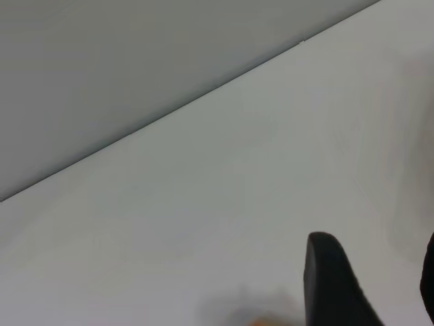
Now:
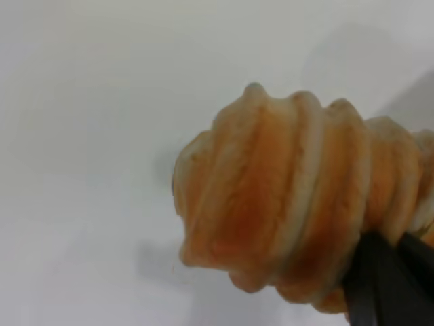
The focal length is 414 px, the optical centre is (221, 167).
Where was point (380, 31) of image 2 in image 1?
[380, 195]
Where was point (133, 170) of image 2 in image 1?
[202, 260]
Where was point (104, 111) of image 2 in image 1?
[191, 218]
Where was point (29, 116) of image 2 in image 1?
[144, 215]
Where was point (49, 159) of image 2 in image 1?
[150, 245]
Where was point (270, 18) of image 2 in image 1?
[307, 177]
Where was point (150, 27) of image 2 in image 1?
[229, 172]
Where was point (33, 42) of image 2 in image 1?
[157, 171]
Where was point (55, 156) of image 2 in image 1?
[153, 243]
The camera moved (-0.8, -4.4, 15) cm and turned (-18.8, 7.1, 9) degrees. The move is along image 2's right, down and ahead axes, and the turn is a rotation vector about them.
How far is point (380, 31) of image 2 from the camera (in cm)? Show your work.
In image 1: (380, 195)
Lens distortion: small
Without the rotation = (380, 195) rotated by (18.8, -7.1, -9) degrees = (320, 37)
Shift in x = 320 − 380 = -60 px
Pixels from centre = 320 − 221 = 99 px
Depth = (focal length × move right − pixels from centre × move ahead) ÷ shift = (414 × (-0.8) − 99 × 15) ÷ (-60) = (-331.2 − 1485) ÷ (-60) = -1816.2 ÷ (-60) = 30.3 cm
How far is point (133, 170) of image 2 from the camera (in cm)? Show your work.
In image 1: (202, 260)
Lens distortion: small
Without the rotation = (202, 260) rotated by (18.8, -7.1, -9) degrees = (155, 129)
Shift in y = 129 − 170 = -41 px
Pixels from centre = 129 − 167 = -38 px
Depth = (focal length × move down − pixels from centre × move ahead) ÷ shift = (414 × (-4.4) − (-38) × 15) ÷ (-41) = (-1821.6 − (-570)) ÷ (-41) = -1251.6 ÷ (-41) = 30.5 cm
